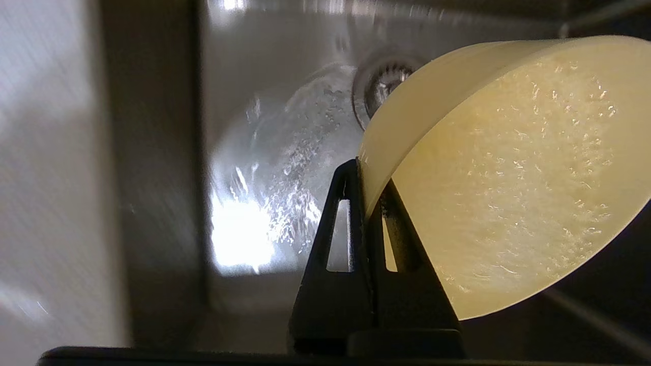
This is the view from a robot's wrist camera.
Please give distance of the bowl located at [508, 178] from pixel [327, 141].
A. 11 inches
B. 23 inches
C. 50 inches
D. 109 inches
A

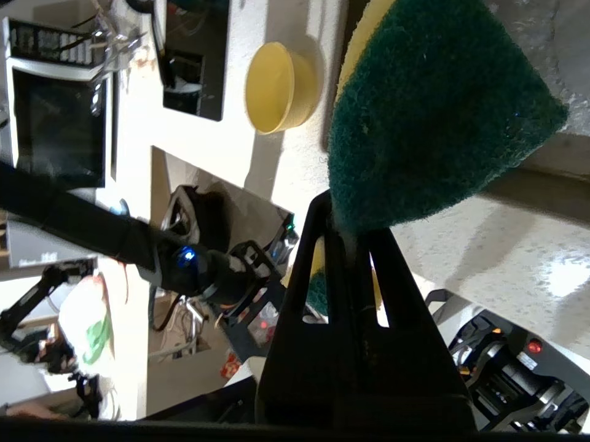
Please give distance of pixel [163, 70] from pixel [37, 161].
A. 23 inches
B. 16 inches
A

